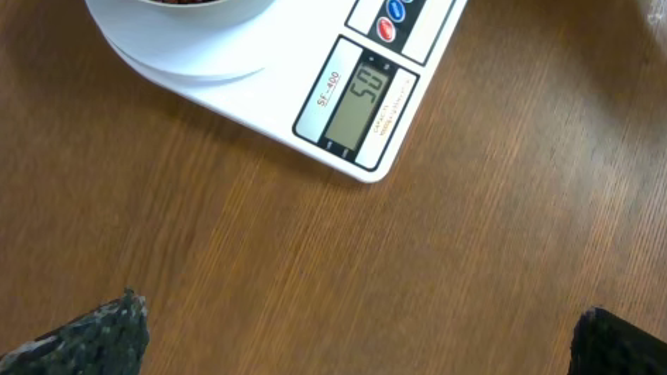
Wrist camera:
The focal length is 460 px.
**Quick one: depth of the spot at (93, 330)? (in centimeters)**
about 8.1 centimeters

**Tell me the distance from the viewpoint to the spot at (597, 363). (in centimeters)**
about 8.9 centimeters

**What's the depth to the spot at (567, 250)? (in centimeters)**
about 27.8 centimeters

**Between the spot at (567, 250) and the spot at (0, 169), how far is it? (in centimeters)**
about 35.7 centimeters

